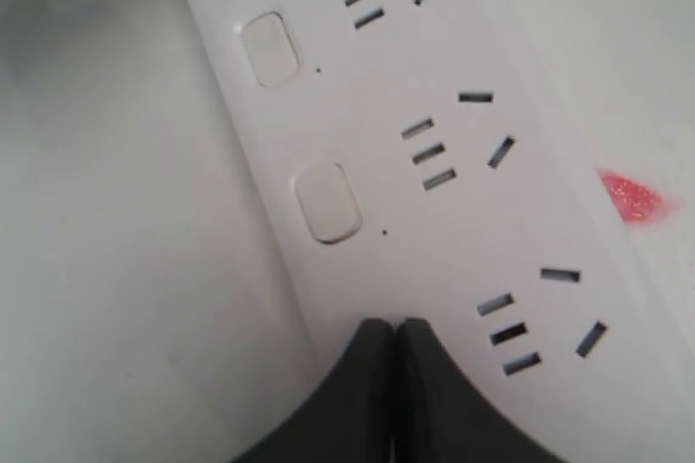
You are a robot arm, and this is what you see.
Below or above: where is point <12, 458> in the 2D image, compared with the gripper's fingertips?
below
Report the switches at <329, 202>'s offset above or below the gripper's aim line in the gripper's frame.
up 1.3 inches
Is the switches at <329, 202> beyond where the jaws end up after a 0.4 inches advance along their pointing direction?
yes
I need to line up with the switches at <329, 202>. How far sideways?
left 0.6 inches
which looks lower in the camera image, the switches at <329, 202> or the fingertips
the fingertips
